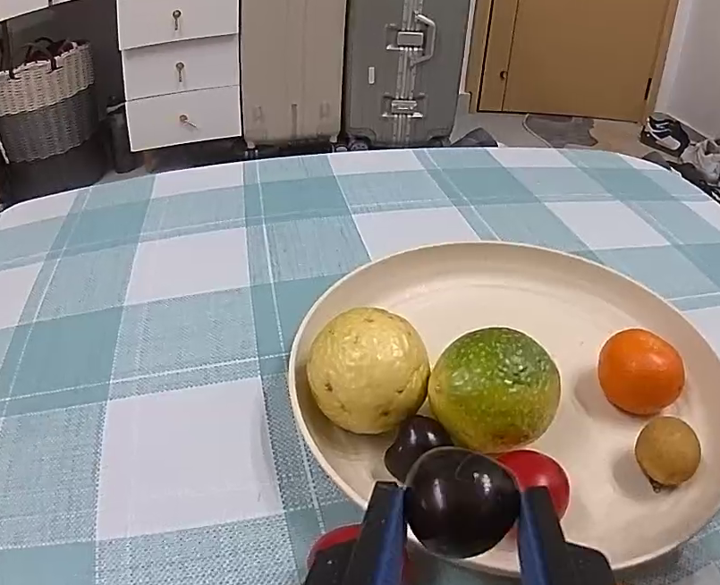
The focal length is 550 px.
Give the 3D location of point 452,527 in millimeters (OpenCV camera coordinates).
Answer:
(18, 49, 106)

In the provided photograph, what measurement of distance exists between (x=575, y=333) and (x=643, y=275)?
0.101 meters

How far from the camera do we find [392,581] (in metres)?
0.095

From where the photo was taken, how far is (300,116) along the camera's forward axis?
5.128ft

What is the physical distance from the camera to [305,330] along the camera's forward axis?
0.772 ft

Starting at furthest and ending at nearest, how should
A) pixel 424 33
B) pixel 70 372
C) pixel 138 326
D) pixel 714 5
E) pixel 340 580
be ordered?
pixel 714 5 > pixel 424 33 > pixel 138 326 > pixel 70 372 > pixel 340 580

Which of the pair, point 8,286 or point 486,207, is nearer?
point 8,286

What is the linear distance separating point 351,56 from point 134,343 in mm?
1392

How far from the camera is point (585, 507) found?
7.27 inches

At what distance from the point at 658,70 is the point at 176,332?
252.6 cm

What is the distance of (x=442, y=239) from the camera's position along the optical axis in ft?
1.173

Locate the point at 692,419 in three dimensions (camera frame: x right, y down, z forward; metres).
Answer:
(0.151, 0.056, 0.213)

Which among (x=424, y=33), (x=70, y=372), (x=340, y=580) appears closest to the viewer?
(x=340, y=580)

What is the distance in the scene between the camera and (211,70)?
1433 mm

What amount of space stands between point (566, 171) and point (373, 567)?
457mm

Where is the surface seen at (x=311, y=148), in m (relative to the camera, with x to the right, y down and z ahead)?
(-0.154, -0.432, 1.622)

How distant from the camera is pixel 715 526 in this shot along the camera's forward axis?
0.174 meters

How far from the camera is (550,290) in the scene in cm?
29.1

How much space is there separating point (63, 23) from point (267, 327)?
1.834m

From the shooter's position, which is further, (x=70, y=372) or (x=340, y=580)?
(x=70, y=372)

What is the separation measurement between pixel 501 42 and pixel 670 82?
2.781 feet

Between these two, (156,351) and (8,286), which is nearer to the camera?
(156,351)

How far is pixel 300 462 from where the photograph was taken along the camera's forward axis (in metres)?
0.211
